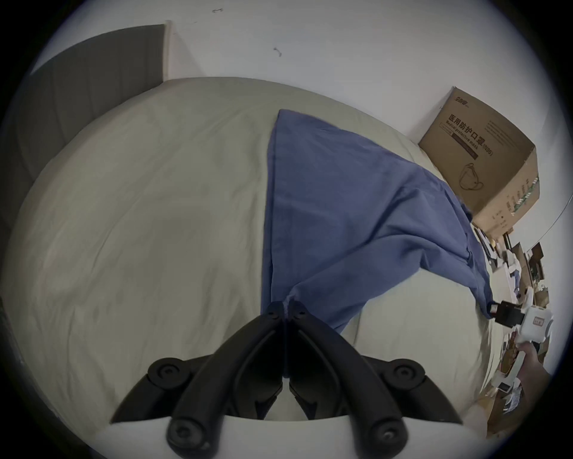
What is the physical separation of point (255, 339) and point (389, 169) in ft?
1.225

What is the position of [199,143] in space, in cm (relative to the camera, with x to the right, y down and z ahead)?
(-12.4, -12.3, 20.0)

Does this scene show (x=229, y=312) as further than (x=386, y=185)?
No

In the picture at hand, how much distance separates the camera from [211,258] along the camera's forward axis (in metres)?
0.124

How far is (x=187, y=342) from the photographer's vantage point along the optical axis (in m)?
0.086

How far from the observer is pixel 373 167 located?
0.930 feet

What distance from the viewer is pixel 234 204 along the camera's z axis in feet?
0.515

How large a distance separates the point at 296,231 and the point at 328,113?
1.503 feet

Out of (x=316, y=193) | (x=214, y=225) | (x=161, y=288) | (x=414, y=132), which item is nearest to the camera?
(x=161, y=288)

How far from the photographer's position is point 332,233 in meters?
0.179

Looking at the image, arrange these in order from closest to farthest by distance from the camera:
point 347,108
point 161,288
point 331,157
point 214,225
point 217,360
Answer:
point 217,360
point 161,288
point 214,225
point 331,157
point 347,108

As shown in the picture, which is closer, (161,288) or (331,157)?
(161,288)

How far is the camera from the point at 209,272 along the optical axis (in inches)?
4.63

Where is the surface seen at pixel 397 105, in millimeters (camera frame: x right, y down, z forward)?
(602, -675, 621)

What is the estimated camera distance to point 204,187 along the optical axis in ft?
0.524

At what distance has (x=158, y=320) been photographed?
8.7 centimetres

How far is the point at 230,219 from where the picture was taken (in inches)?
5.80

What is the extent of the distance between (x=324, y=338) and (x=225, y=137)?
0.879 feet

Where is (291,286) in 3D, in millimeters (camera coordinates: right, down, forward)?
(4, 48, 138)

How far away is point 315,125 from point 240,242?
31.5 centimetres

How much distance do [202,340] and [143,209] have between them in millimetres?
132

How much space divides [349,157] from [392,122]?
80.6cm

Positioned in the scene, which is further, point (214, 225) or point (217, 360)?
point (214, 225)
